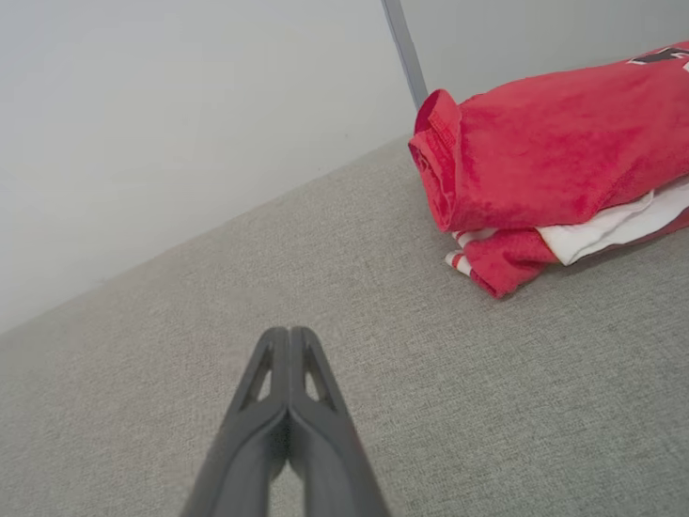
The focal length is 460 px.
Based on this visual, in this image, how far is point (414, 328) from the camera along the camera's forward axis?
24.1cm

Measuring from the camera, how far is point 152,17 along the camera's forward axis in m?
0.548

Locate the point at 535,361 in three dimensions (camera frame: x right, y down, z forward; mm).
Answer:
(81, 44, 206)

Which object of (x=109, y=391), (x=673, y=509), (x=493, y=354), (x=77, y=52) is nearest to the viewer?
(x=673, y=509)

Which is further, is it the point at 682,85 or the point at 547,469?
the point at 682,85

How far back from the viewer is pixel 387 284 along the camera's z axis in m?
0.275

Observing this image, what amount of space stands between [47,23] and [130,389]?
488 mm

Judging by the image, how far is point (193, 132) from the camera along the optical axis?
2.028 ft

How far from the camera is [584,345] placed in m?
0.205

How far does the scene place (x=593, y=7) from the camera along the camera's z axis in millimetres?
698

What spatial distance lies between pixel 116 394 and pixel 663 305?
0.305 metres

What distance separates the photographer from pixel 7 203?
61.1 centimetres

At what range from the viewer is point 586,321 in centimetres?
21.3

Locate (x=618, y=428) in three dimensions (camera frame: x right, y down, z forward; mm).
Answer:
(100, 62, 176)

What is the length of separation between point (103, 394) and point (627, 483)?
0.291 metres

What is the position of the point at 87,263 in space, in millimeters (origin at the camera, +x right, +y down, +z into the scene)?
(-398, 6, 677)

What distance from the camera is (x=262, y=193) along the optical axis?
2.220 feet

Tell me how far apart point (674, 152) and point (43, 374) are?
43.6cm

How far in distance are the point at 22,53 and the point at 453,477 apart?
0.655m

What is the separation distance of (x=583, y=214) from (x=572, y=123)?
56 mm

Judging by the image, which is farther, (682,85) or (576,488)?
(682,85)

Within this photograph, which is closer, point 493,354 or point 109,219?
point 493,354

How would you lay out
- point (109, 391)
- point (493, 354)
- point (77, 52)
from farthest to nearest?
point (77, 52)
point (109, 391)
point (493, 354)
